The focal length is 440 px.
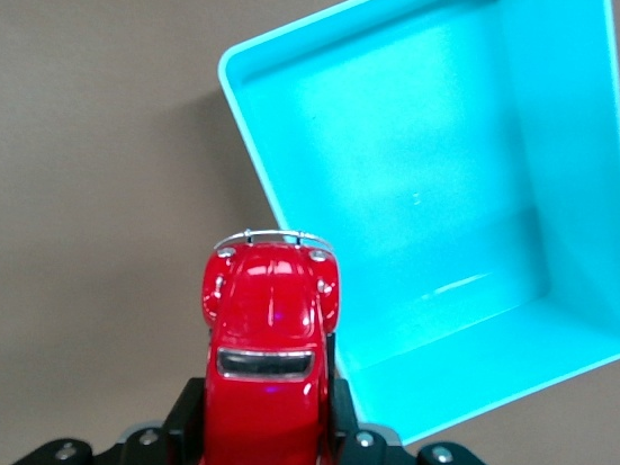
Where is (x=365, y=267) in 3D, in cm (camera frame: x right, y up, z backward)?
(5.1, -3.3, -41.0)

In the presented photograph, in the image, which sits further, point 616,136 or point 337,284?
point 616,136

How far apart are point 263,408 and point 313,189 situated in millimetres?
273

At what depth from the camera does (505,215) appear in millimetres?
418

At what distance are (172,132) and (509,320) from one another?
0.360 metres

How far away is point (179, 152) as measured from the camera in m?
0.360

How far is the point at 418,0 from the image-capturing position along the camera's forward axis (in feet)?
1.062

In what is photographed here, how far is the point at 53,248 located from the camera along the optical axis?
366 millimetres

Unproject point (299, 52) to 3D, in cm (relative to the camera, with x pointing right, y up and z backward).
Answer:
(-0.8, 14.0, -34.1)

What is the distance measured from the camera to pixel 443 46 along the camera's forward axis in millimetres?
366

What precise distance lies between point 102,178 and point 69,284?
0.334ft

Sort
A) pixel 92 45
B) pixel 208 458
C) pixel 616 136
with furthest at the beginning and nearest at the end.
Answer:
pixel 92 45 → pixel 616 136 → pixel 208 458

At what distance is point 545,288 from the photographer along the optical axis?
444mm

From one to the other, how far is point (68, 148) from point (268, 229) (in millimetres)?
176

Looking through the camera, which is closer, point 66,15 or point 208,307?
point 208,307

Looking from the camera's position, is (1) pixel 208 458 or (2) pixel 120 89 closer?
(1) pixel 208 458

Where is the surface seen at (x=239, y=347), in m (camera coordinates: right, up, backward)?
(-0.021, -0.034, -0.126)

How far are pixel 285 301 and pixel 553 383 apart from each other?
0.312 meters

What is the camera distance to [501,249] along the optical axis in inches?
16.79

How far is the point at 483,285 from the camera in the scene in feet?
1.424

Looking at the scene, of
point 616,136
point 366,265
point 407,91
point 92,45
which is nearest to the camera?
point 616,136

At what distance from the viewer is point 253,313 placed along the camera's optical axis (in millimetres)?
130

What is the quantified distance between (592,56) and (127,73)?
336mm
